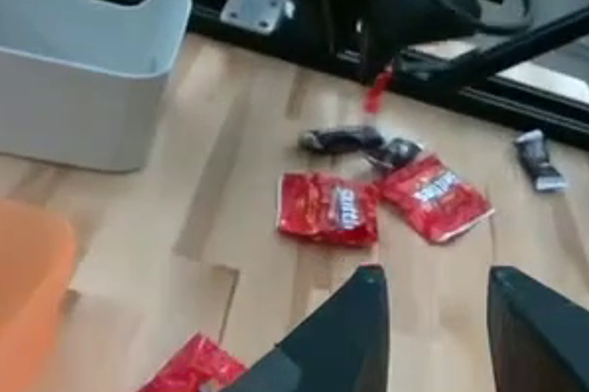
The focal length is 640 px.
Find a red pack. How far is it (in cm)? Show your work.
Location: (444, 205)
Edge pixels: (405, 166), (465, 229)
Size in pixels = sqrt((465 - 405)^2 + (229 - 166)^2) = 87 px
True size: about 7.1 cm
Depth = focal length * true size / size in pixels = 640 * 7.1 / 87 = 52.2 cm
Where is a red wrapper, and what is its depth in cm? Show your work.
Location: (326, 215)
Edge pixels: (278, 209), (375, 209)
Size in pixels = 375 - 278 = 97 px
True size: about 7.0 cm
Depth = focal length * true size / size in pixels = 640 * 7.0 / 97 = 46.2 cm
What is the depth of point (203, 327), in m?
0.349
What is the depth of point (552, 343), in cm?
7.6
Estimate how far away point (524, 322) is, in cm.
8.5
